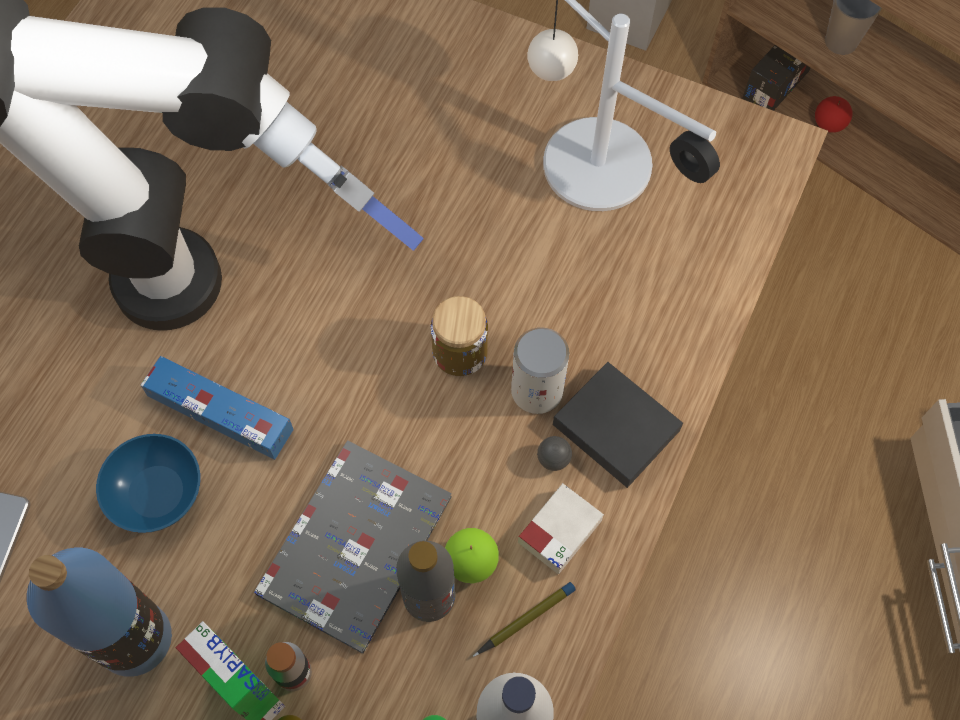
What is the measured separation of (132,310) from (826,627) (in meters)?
1.266

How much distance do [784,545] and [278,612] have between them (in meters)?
1.034

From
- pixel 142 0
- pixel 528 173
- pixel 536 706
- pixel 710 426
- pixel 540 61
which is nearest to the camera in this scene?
pixel 536 706

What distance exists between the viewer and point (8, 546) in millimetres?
1404

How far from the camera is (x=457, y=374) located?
4.925ft

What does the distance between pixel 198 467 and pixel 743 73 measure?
1579 millimetres

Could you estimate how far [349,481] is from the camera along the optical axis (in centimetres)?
143.9

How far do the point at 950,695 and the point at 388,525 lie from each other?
1111mm

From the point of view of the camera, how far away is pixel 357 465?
1.448 meters

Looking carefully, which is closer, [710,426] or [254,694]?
[254,694]

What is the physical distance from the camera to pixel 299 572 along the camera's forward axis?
1391 mm

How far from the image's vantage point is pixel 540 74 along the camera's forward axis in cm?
153.5

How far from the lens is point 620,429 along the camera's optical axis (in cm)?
145.0

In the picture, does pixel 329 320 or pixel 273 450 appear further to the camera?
pixel 329 320

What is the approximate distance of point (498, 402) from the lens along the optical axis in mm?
1497

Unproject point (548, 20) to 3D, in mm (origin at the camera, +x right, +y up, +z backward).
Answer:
(149, 740, -2557)

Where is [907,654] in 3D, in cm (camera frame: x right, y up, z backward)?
(72.5, -49.9, -199.0)
